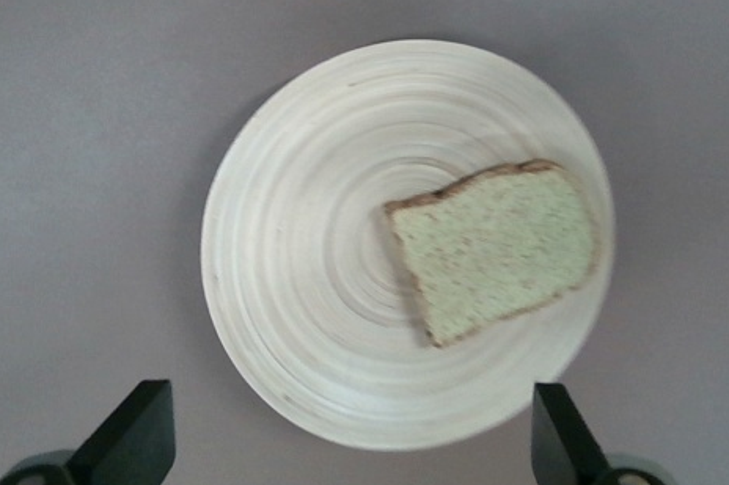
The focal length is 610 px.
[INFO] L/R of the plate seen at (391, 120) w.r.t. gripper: Right
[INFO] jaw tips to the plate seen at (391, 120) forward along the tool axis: 0.283 m
